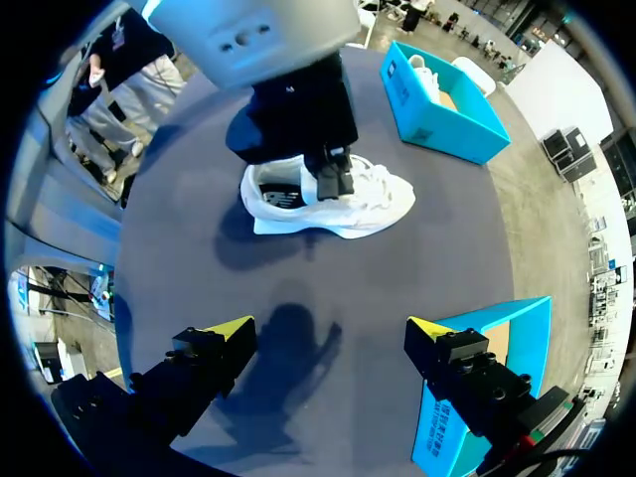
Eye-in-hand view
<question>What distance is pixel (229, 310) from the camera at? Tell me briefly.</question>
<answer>Looks like 30 centimetres.</answer>
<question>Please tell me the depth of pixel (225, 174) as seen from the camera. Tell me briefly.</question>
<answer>35 centimetres or so.</answer>
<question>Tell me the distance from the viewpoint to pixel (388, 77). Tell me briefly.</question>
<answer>Maybe 47 centimetres.</answer>
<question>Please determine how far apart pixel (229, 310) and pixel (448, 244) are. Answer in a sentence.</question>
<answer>My estimate is 44 centimetres.</answer>
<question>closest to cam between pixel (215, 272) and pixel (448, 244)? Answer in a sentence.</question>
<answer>The nearer one is pixel (215, 272).</answer>
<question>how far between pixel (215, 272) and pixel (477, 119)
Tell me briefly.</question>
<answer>About 81 centimetres apart.</answer>
